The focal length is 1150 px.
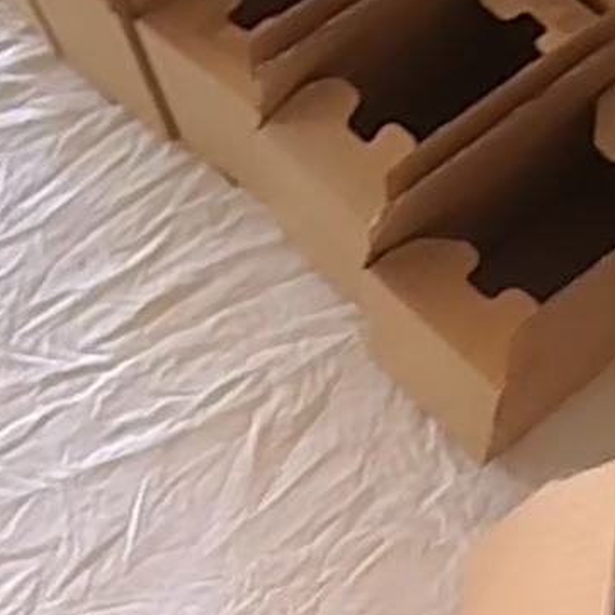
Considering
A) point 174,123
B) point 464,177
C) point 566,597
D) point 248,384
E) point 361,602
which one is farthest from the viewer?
point 174,123

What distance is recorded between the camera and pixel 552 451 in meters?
0.693

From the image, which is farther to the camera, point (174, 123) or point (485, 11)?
point (174, 123)

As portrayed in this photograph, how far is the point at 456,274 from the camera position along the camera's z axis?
60.4 centimetres

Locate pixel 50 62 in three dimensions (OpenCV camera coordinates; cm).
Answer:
(-18.5, -17.7, 86.7)

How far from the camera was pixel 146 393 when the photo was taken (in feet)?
2.440

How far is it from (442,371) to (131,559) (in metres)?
0.219

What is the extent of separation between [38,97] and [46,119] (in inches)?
0.81

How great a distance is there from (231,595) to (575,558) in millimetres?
284

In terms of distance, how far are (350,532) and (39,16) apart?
43.0cm

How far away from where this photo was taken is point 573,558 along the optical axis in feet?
1.471

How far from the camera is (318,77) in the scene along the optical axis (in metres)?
0.638

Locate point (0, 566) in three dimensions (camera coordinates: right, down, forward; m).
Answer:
(-0.182, 0.155, 0.700)

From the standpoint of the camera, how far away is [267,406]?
726mm

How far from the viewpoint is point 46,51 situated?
871 mm

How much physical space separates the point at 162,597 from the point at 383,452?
0.157 metres

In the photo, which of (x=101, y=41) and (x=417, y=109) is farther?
(x=101, y=41)

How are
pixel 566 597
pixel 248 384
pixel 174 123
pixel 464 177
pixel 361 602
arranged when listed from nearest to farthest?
pixel 566 597
pixel 464 177
pixel 361 602
pixel 248 384
pixel 174 123

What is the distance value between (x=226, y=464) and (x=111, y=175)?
232 millimetres

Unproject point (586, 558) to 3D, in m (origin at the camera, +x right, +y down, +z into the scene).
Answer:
(0.109, 0.098, 0.435)

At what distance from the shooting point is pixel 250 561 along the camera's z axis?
0.685 metres

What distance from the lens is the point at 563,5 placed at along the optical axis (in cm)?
66.8

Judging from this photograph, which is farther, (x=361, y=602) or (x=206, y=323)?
(x=206, y=323)
